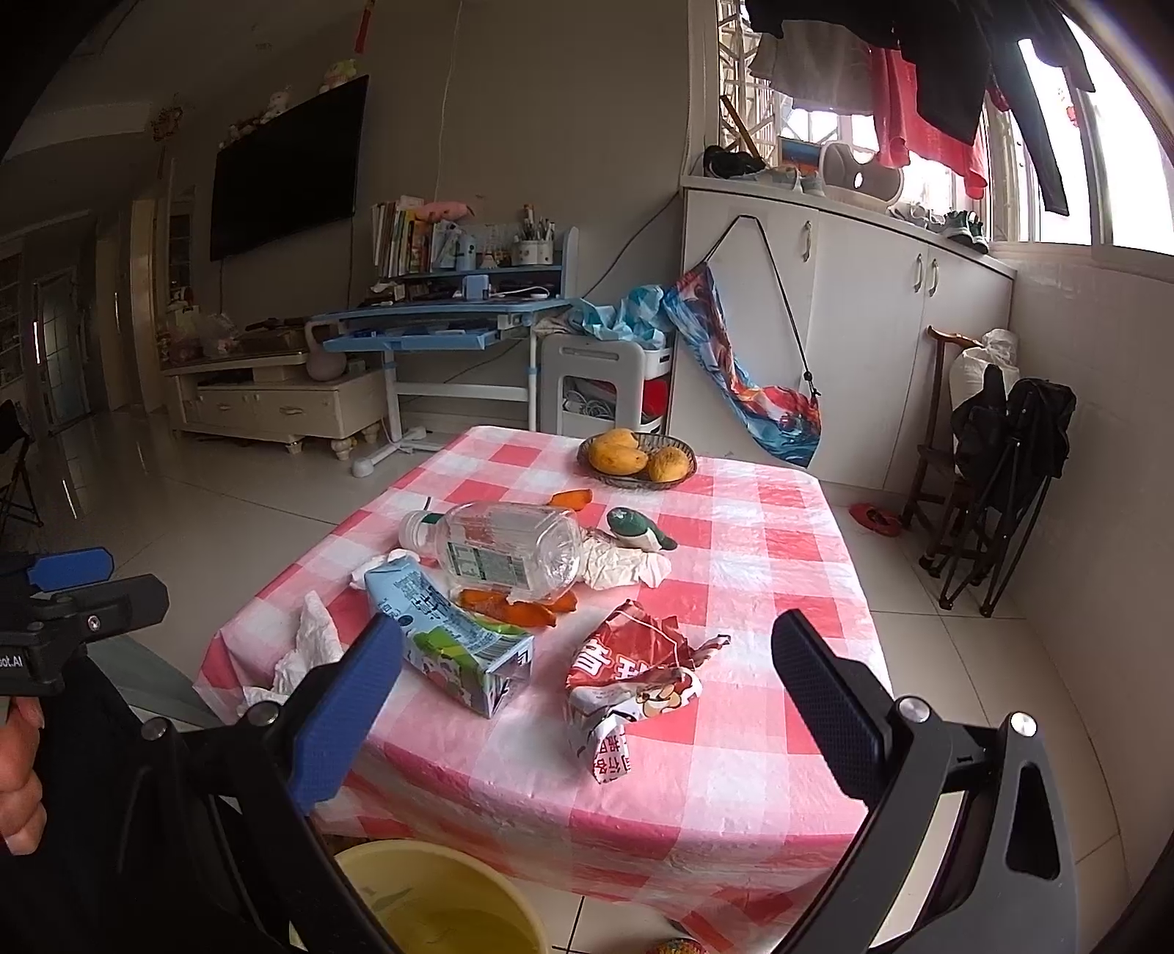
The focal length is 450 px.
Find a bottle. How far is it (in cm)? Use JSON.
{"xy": [523, 551], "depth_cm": 28.4}
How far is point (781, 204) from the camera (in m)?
1.002
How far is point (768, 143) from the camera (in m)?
1.225
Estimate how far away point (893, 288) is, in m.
1.023
